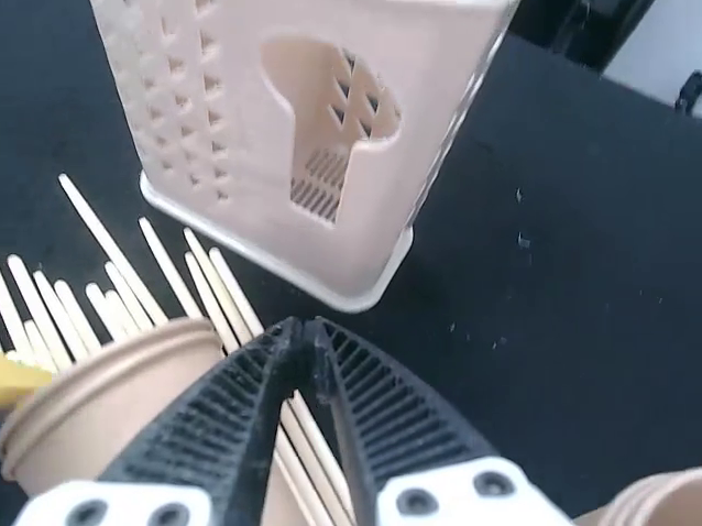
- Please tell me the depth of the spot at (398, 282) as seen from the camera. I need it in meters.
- 0.258 meters
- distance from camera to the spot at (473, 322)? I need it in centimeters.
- 25.2 centimeters
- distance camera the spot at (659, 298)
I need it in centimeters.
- 27.7 centimeters
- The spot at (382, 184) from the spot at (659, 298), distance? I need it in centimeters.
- 19.5 centimeters
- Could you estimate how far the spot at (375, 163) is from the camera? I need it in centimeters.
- 16.5 centimeters
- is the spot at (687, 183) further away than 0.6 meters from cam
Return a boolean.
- false
